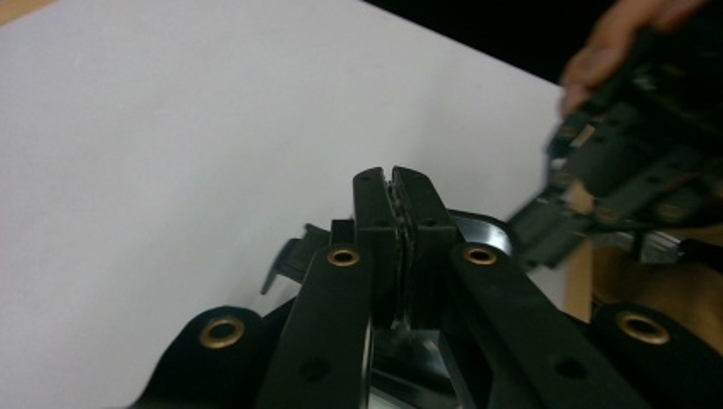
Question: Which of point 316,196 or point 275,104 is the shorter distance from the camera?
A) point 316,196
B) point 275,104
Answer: A) point 316,196

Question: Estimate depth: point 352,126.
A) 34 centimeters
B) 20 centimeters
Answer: A) 34 centimeters

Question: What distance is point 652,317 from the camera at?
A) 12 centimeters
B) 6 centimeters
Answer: B) 6 centimeters

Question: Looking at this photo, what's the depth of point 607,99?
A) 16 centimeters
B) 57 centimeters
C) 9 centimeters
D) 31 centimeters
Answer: A) 16 centimeters

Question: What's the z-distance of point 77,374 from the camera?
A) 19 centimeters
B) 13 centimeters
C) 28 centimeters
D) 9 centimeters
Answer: A) 19 centimeters

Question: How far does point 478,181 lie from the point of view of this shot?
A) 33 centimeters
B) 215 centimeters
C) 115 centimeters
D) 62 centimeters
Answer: A) 33 centimeters

